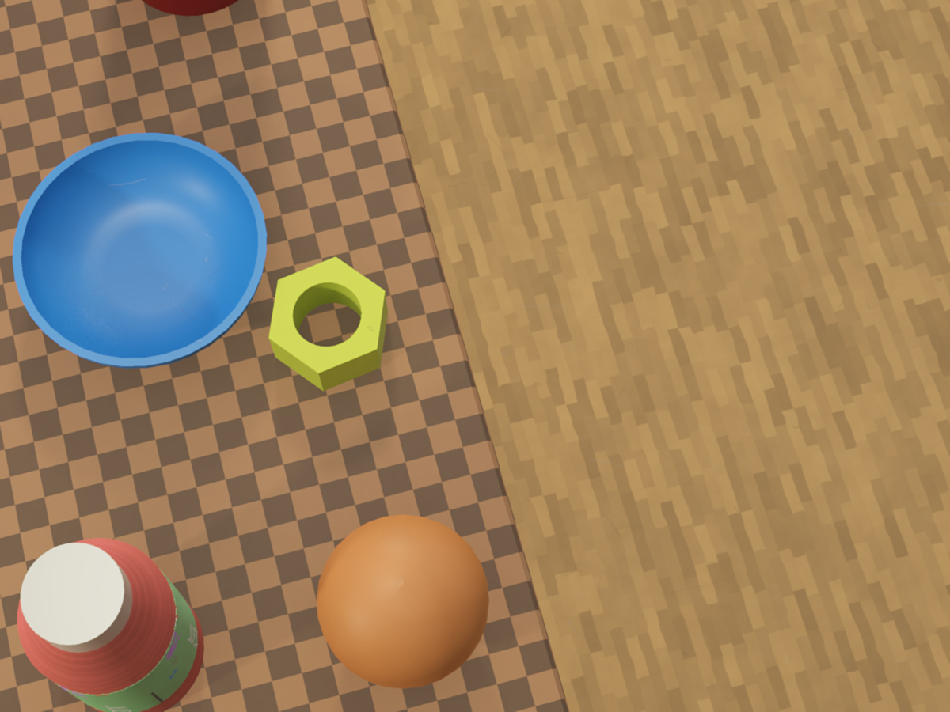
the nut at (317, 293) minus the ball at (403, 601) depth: 8.2 cm
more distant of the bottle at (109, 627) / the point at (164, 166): the point at (164, 166)
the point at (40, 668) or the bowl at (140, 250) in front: the point at (40, 668)
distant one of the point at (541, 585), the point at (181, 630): the point at (541, 585)
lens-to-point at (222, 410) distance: 61.8 cm
